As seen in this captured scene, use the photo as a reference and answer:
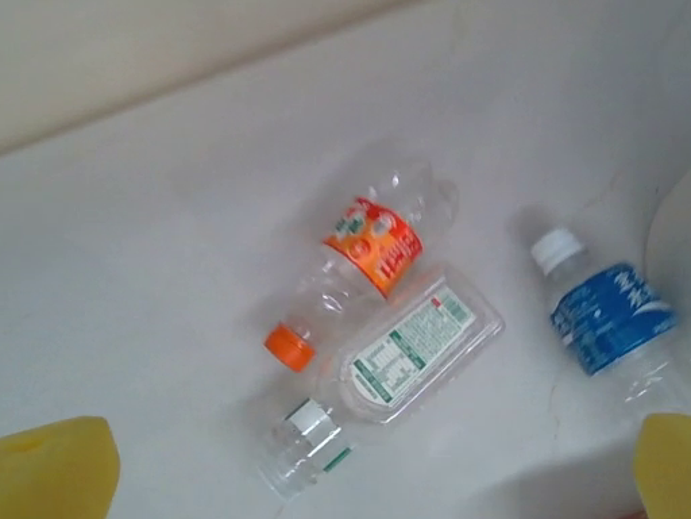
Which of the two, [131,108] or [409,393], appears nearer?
[409,393]

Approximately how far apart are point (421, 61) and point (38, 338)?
357mm

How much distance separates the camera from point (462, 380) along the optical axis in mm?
349

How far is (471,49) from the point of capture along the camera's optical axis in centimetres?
43.7

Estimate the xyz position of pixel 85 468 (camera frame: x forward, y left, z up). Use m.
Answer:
(0.088, 0.042, -0.034)

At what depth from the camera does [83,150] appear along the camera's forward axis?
0.422 meters

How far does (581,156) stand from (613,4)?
160mm

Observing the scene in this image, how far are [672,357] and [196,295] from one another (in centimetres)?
32.5

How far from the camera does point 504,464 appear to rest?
331 millimetres

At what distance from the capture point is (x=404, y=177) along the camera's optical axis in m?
0.401

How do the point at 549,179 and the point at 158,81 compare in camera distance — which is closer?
the point at 549,179

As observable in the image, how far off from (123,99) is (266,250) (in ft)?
0.595

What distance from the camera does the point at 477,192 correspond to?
393 millimetres

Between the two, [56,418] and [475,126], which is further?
[475,126]

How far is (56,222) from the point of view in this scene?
402mm

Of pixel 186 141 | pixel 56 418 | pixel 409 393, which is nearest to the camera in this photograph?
pixel 409 393

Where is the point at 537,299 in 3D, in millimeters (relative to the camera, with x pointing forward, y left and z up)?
(364, -134, -28)

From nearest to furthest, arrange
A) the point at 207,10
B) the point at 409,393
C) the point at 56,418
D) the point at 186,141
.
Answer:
the point at 409,393 → the point at 56,418 → the point at 207,10 → the point at 186,141

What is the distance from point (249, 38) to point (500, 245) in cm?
26.0

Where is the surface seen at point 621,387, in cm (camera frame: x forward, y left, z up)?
(30.7, -16.3, -7.5)

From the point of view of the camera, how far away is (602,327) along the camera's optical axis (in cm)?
30.1

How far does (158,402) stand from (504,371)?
0.751 ft

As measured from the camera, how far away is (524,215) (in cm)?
38.5
